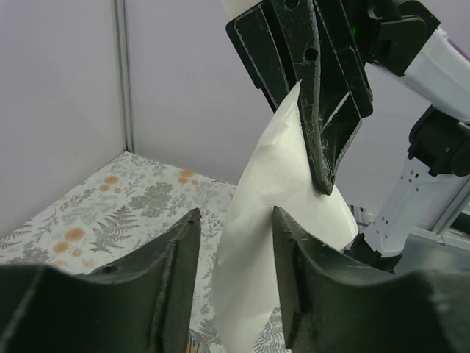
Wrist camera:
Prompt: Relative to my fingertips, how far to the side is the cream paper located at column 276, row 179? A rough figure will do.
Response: right 2 cm

